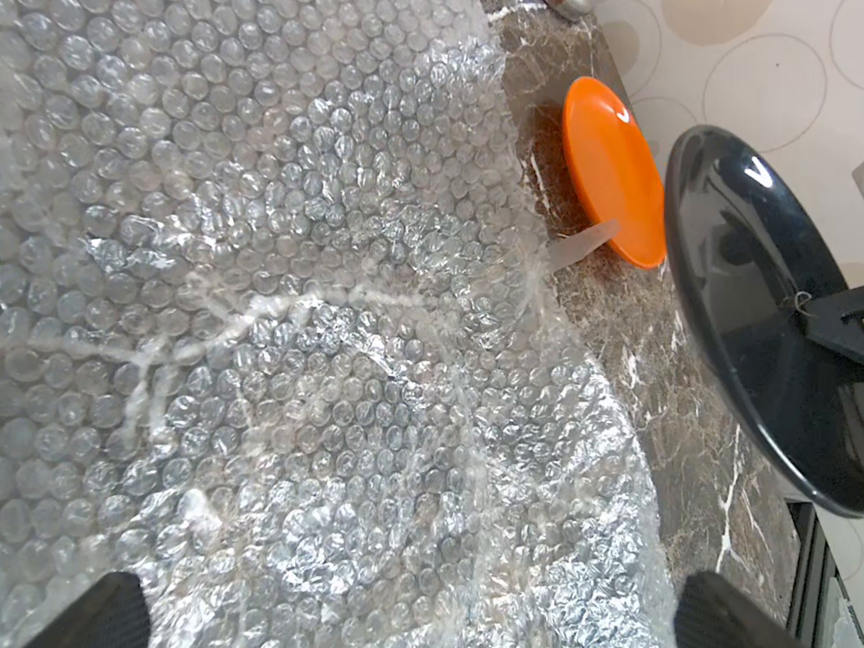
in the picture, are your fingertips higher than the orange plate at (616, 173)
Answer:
no
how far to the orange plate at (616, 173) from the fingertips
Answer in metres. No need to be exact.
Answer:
0.42 metres
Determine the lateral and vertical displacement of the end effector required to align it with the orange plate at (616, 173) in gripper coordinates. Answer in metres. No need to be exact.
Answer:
0.17 metres to the right, 0.04 metres down
